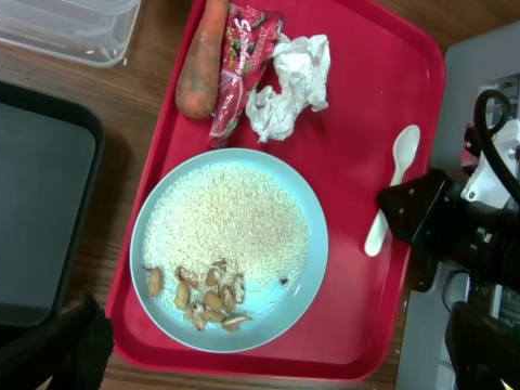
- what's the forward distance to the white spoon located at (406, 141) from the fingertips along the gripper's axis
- 33.1 cm
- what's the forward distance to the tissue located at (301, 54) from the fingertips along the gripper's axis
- 27.6 cm
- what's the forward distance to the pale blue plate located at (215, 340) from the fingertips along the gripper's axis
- 15.8 cm
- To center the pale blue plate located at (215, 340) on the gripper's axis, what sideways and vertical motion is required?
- Left: 5.9 cm, then down: 18.8 cm
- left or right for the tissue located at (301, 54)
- Right
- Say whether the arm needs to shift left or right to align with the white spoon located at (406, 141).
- Right
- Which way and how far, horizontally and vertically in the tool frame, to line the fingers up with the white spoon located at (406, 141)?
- Right: 15.0 cm, then down: 5.3 cm
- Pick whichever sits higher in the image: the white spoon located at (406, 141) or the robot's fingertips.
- The white spoon located at (406, 141)
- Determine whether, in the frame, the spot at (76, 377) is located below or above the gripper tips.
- Below
